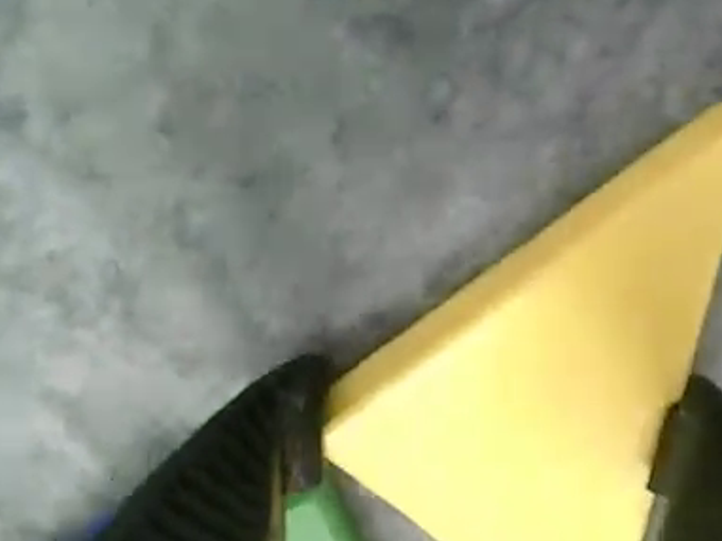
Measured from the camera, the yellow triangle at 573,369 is 10.8 centimeters away.
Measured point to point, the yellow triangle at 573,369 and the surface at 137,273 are 5.8 centimeters apart.
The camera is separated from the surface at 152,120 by 10.4 centimeters.
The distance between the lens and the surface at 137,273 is 11.5 centimeters.
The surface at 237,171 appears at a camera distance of 10.6 centimeters.
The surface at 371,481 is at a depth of 11.8 centimeters.
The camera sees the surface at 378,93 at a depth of 9.9 centimeters.
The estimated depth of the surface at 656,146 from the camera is 9.8 centimeters.
